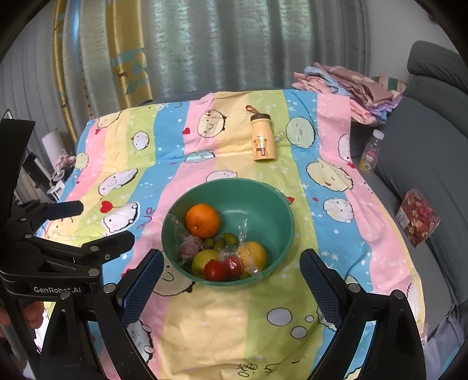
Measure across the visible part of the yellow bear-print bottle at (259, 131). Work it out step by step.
True span ≈ 6.3 cm
Opposite edges: (251, 133), (272, 130)
Apparent span = √((272 - 251)² + (133 - 130)²) = 21 px
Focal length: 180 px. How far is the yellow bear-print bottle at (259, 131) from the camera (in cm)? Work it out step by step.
Distance from the camera = focal length × true span / apparent span = 180 × 6.3 / 21 = 54.0 cm
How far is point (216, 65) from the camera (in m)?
0.777
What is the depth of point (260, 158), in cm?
51.1
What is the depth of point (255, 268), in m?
0.230
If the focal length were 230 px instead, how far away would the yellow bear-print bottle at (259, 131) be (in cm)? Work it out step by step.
Distance from the camera = focal length × true span / apparent span = 230 × 6.3 / 21 = 69.0 cm
